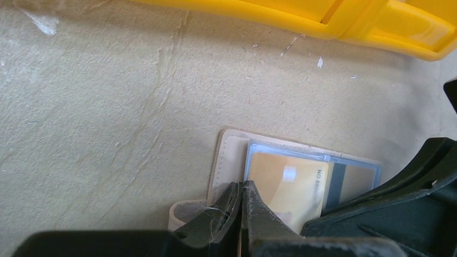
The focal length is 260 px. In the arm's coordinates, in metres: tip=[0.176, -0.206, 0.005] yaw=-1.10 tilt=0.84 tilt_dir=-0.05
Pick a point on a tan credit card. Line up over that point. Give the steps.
Tan credit card: at (289, 177)
Going straight down, the gripper lands at: (236, 184)
Gap right in the picture ≈ 0.037 m
Gap up in the picture ≈ 0.000 m
Picture right, in the arm's axes = (cos(yaw), sin(yaw)) = (cos(-1.10), sin(-1.10)) = (0.454, -0.891)
Picture up, in the arm's axes = (-sin(yaw), cos(yaw)) = (0.891, 0.454)
Move = gap right * picture right + gap up * picture up = 0.037 * (0.454, -0.891) + 0.000 * (0.891, 0.454) = (0.017, -0.033) m
Goal = tip + move = (0.176, -0.206) + (0.017, -0.033) = (0.193, -0.239) m
Distance to move = sqrt(0.017^2 + (-0.033)^2) = 0.037 m
Lined up before the move (within 0.02 m)? 0.037 >= 0.02, so no
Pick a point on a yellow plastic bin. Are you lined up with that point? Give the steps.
Yellow plastic bin: at (415, 27)
Going straight down, the gripper lands at: (236, 184)
Gap right in the picture ≈ 0.102 m
Gap up in the picture ≈ 0.096 m
Picture right, in the arm's axes = (cos(yaw), sin(yaw)) = (cos(-1.10), sin(-1.10)) = (0.454, -0.891)
Picture up, in the arm's axes = (-sin(yaw), cos(yaw)) = (0.891, 0.454)
Move = gap right * picture right + gap up * picture up = 0.102 * (0.454, -0.891) + 0.096 * (0.891, 0.454) = (0.132, -0.047) m
Goal = tip + move = (0.176, -0.206) + (0.132, -0.047) = (0.308, -0.253) m
Distance to move = sqrt(0.132^2 + (-0.047)^2) = 0.140 m
Lined up (within 0.02 m)? 0.140 >= 0.02, so no
